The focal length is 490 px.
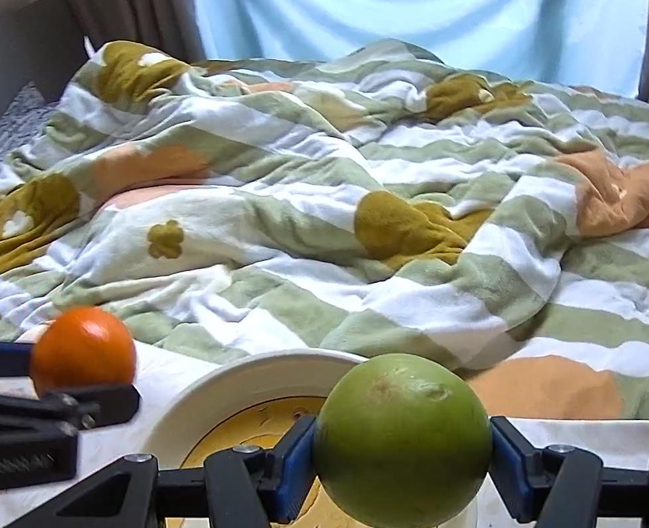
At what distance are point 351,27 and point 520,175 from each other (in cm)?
84.1

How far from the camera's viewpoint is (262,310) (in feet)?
2.018

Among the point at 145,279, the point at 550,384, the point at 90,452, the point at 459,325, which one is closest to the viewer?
the point at 90,452

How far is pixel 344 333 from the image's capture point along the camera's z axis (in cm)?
52.9

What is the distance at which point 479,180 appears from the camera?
2.427 ft

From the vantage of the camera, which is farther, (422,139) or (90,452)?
(422,139)

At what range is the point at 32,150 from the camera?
97.6 centimetres

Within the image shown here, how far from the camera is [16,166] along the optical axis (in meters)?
0.956

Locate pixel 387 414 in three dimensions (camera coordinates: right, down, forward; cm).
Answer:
(1.4, 3.4, 10.9)

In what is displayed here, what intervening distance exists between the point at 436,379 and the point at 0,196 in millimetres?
1089

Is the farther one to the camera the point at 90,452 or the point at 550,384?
the point at 550,384

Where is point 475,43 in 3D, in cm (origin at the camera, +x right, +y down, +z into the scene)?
(38.9, -61.2, 122.0)

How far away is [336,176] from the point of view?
75.0 cm

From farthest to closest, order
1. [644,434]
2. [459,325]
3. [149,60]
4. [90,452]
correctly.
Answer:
[149,60] > [459,325] > [90,452] > [644,434]

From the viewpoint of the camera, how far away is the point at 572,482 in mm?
74

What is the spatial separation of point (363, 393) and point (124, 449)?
26.0 centimetres

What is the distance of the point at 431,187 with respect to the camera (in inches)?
30.28

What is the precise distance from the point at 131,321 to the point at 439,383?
2.073 ft

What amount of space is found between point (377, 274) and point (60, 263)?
58.9cm

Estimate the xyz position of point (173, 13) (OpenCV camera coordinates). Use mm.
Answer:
(-469, -743, 1299)

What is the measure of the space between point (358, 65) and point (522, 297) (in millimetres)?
761

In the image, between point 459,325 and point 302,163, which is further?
point 302,163

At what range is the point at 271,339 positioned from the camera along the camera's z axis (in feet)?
1.862
